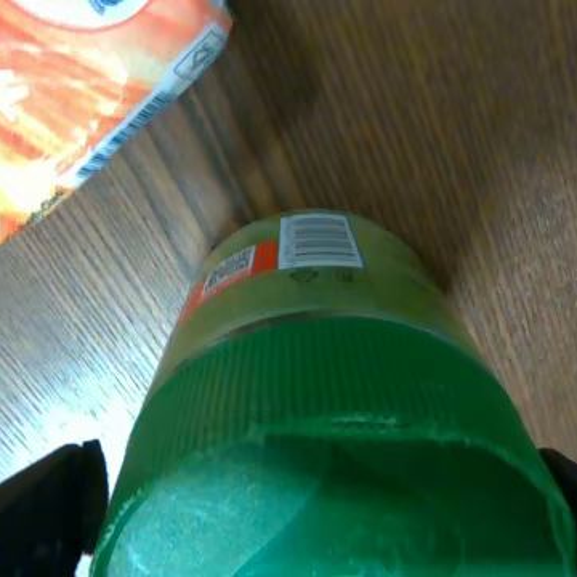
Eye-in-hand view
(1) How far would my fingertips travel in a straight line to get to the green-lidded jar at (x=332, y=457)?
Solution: Distance is 3.1 cm.
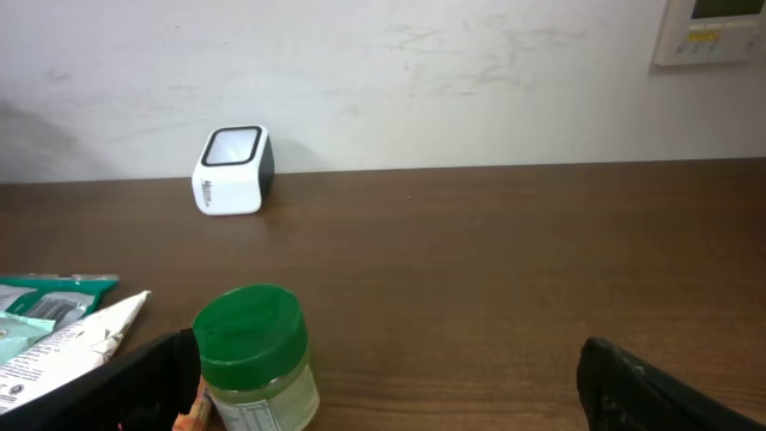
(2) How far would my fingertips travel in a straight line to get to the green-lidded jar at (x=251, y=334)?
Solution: Distance is 15.0 cm.
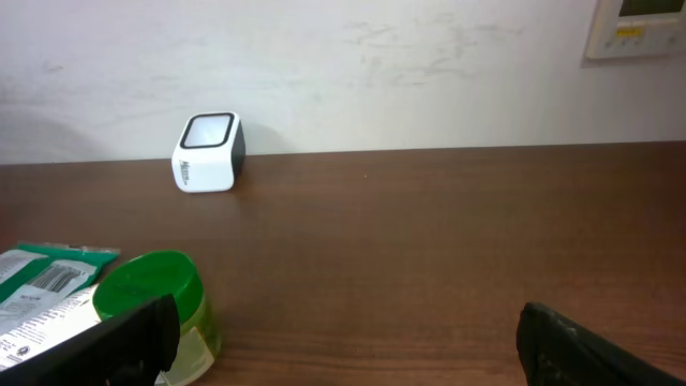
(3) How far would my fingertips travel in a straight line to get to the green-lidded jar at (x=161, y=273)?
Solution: Distance is 19.7 cm.
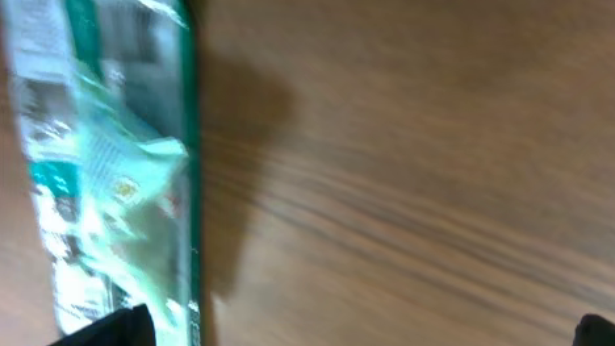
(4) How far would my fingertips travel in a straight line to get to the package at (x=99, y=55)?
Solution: Distance is 21.4 cm.
